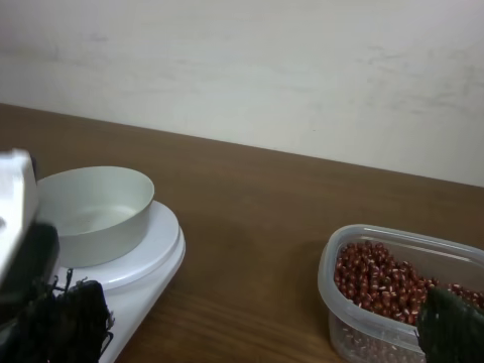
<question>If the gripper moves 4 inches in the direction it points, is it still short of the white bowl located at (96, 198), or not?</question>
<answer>yes</answer>
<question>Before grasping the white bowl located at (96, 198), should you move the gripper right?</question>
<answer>no</answer>
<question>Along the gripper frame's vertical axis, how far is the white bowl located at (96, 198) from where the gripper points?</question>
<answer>3.7 inches down</answer>
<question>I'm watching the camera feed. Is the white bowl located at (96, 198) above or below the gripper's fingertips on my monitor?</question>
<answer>above</answer>
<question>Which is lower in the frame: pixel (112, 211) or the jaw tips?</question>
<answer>the jaw tips</answer>
